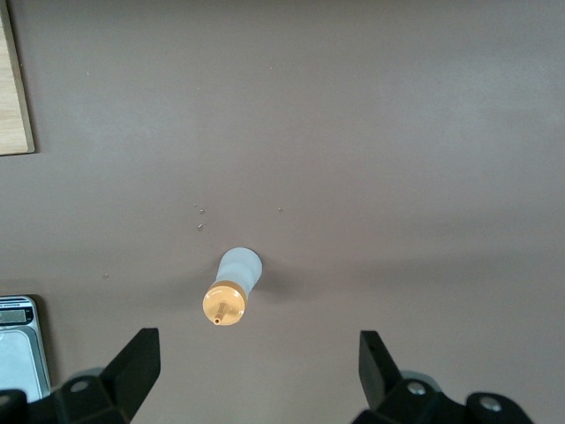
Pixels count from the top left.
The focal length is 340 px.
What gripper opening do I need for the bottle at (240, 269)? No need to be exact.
0.05 m
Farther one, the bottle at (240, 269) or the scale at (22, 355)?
the scale
